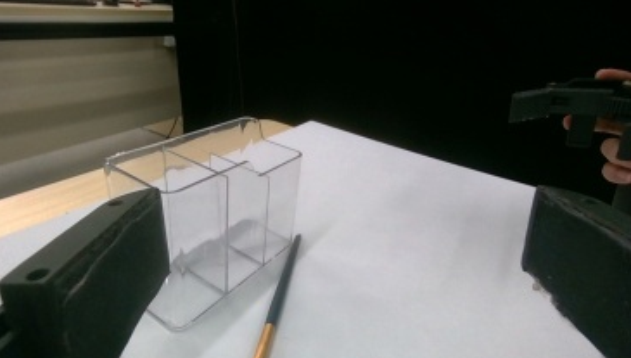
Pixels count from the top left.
<question>Camera distance of the surface at 471,222, in mm?</question>
<answer>Around 393 millimeters</answer>
<question>I need the actual distance from the surface at 471,222 to the surface at 225,159, not the on-screen one. Use mm.</question>
<answer>Around 262 millimeters</answer>
<question>With the surface at 474,277 as zero, what's the depth of the surface at 135,30, in mm?</question>
<answer>Around 830 millimeters</answer>
